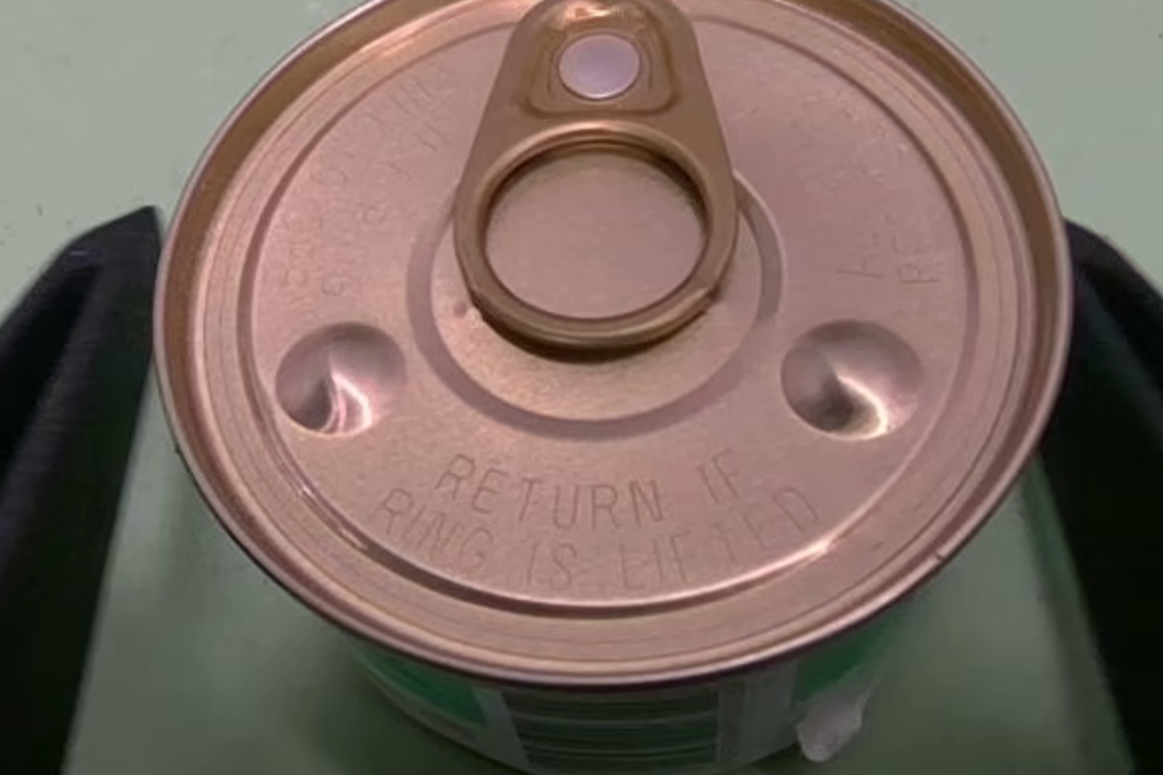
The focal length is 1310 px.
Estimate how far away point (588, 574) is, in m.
0.084
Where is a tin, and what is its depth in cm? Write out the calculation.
Position in the image: (612, 317)
Edge pixels: (249, 97), (954, 553)
Size in pixels = √((954 − 249)² + (553 − 97)²) = 840 px
True size ≈ 6.5 cm
Distance = focal length × true size / size in pixels = 1310 × 6.5 / 840 = 10.1 cm
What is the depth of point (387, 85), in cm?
11.1
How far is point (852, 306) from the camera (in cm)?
9.3
